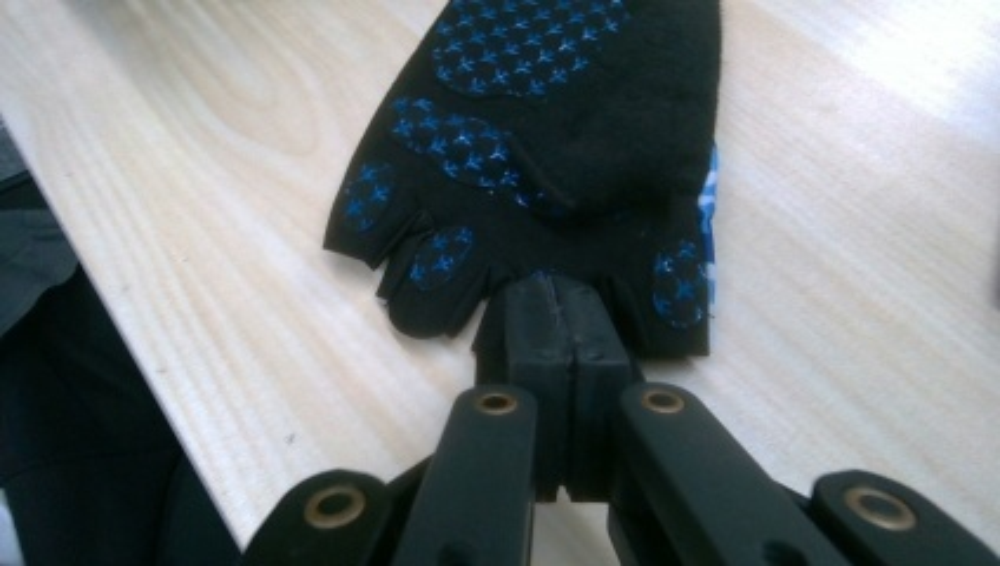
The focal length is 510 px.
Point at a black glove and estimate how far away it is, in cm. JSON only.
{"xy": [529, 170], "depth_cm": 12.2}
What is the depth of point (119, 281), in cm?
12.8
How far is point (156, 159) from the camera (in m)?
0.14
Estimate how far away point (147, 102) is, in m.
0.15
